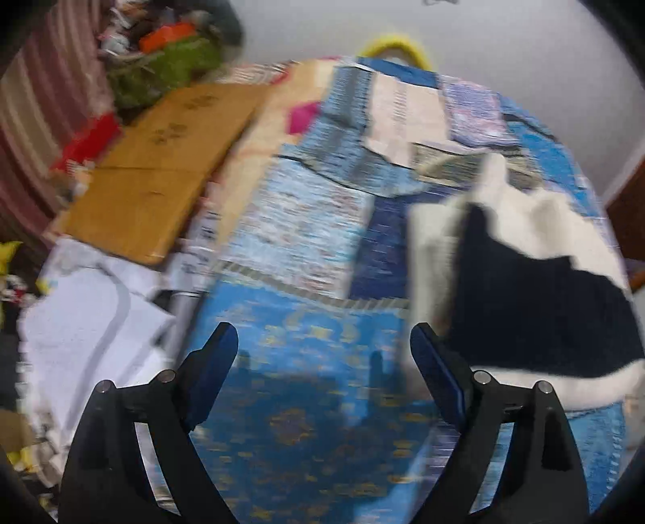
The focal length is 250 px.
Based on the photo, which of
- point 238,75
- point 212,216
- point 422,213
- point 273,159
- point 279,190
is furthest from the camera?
point 238,75

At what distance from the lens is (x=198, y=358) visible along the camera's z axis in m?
0.078

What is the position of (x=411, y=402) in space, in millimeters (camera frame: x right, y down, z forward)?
(59, 94, 138)

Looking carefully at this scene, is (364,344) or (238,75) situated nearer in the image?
(364,344)

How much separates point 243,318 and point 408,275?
0.451 feet

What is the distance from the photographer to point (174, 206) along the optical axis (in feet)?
1.021

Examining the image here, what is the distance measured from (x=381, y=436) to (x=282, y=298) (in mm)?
130

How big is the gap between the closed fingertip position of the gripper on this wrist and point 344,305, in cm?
7.5

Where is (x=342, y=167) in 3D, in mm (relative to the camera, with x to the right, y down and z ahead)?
(25, -118, 299)

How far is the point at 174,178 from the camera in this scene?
1.097ft

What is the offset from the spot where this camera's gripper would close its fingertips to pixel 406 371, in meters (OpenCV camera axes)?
(0.057, 0.040, 0.019)

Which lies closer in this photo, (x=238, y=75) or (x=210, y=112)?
(x=210, y=112)

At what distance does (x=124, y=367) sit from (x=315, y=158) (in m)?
0.341

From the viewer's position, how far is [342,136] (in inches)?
13.82

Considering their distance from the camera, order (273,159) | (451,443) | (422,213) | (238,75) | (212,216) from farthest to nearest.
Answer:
(238,75) → (212,216) → (273,159) → (422,213) → (451,443)

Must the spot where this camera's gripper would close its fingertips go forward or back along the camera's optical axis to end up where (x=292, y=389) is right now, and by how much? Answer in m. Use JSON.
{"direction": "forward", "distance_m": 0.033}

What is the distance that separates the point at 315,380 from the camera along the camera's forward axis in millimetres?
167

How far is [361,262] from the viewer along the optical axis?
0.715 feet

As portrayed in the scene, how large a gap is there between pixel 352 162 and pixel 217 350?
0.298m

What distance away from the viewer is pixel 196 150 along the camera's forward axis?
0.367 meters

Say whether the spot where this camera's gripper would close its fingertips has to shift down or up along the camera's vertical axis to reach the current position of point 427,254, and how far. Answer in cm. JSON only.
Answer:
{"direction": "up", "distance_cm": 3.9}

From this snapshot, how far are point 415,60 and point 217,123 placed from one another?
1.159 m

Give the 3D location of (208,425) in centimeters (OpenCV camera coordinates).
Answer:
(-8.6, 12.3, 14.0)

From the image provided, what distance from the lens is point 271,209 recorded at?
227mm

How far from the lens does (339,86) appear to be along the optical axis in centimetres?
40.8

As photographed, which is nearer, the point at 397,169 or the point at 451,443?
the point at 451,443

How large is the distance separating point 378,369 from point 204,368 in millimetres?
124
